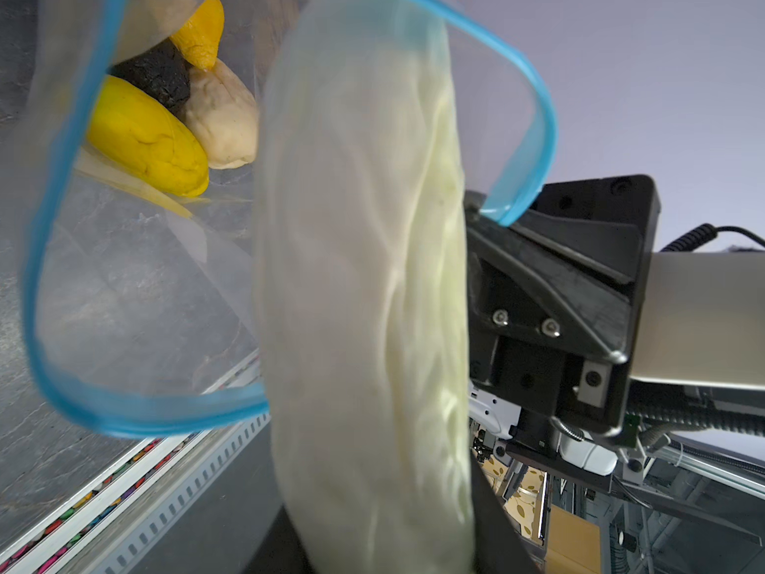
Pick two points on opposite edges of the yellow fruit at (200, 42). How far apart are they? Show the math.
Actual size ≈ 4.6 cm
Edge pixels: (185, 58), (224, 18)
Apparent size = sqrt((224 - 185)^2 + (58 - 18)^2) = 56 px
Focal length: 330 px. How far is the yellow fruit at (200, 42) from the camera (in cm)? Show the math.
Distance from the camera = focal length * actual size / apparent size = 330 * 4.6 / 56 = 27.1 cm
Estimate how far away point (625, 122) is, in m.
0.52
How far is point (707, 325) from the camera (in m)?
0.12
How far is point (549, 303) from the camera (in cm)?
11.3
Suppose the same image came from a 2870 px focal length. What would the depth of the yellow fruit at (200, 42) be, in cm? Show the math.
Distance from the camera = focal length * actual size / apparent size = 2870 * 4.6 / 56 = 235.7 cm
